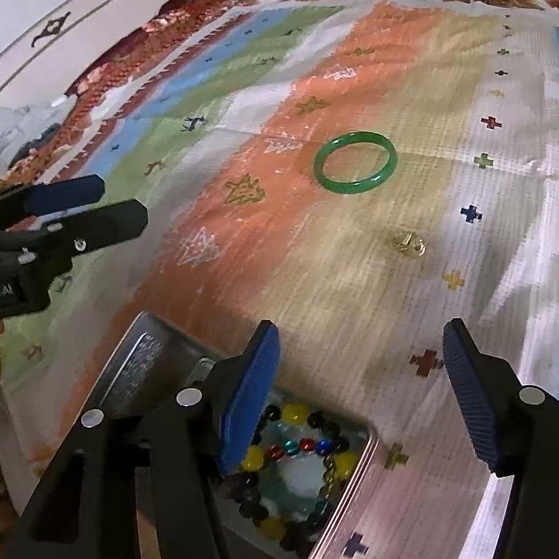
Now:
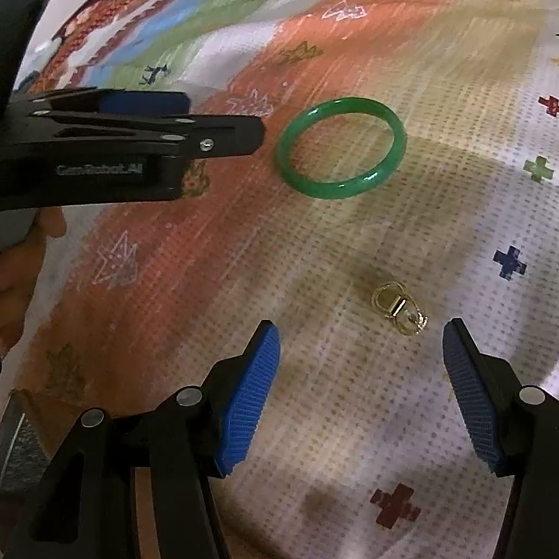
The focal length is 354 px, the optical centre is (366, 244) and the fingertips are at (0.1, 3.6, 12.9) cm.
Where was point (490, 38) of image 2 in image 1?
[446, 82]
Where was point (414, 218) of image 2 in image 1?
[409, 196]
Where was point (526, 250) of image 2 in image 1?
[480, 206]
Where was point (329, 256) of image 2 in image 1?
[359, 224]
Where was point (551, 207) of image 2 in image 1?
[494, 181]
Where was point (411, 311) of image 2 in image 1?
[416, 244]
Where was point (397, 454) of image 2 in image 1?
[421, 329]
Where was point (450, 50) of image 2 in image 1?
[419, 95]
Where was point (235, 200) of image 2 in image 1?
[288, 200]
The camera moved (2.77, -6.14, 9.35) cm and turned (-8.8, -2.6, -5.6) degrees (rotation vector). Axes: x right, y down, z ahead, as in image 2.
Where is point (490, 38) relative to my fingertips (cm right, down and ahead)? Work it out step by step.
Same point in image 1: (446, 82)
Lens distortion: too large to triangulate
Depth ≈ 23.3 cm
Right of the camera ≈ 9.8 cm
Down from the camera ≈ -16.3 cm
From the fingertips = (right, down, depth) − fingertips = (9.8, -16.3, 23.3) − (0.1, 3.6, 12.9) = (9.7, -19.9, 10.4) cm
Would the fingertips close on that exact spot? no
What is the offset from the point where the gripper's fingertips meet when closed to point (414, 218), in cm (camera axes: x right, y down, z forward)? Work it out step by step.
Same point in image 1: (409, 196)
Lens distortion: small
With the camera's turn undone = (409, 196) rotated by (8.8, 2.6, 5.6) degrees = (434, 144)
Parallax in y = 144 − 218 = -74 px
Pixels from centre = 144 − 244 = -100 px
Depth = (focal length × move down − pixels from centre × move ahead) / parallax = (354 × (-6.14) − (-100) × 9.35) / (-74) = (-2173.56 − (-935)) / (-74) = -1238.56 / (-74) = 16.7 cm
Right of the camera = (x − centre x) × depth / focal length = (414 − 366) × 16.7 / 354 = 2.3 cm
Down from the camera = (y − centre y) × depth / focal length = (218 − 244) × 16.7 / 354 = -1.2 cm
From the fingertips = (right, down, depth) − fingertips = (2.3, -1.2, 16.7) − (0.1, 3.6, 12.9) = (2.2, -4.8, 3.8) cm
Would the fingertips close on that exact spot? no
